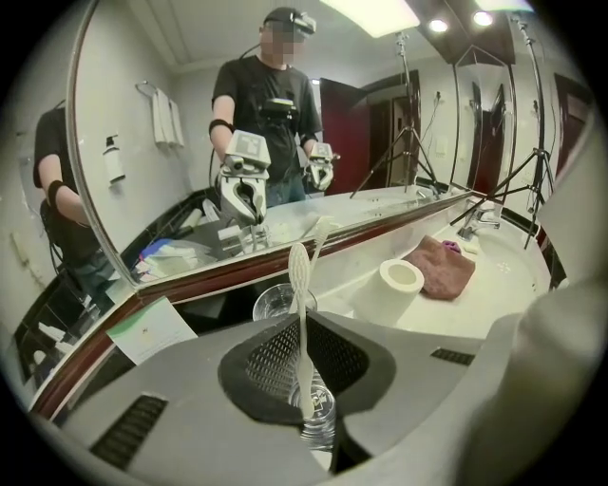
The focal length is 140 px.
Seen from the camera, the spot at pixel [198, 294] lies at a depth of 16 cm.
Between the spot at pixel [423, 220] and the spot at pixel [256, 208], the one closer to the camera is the spot at pixel [256, 208].
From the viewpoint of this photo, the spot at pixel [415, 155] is 55 cm away.
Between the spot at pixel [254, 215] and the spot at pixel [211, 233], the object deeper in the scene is the spot at pixel [211, 233].
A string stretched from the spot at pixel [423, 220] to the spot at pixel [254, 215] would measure 44 cm.
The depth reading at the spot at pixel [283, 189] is 78 cm.
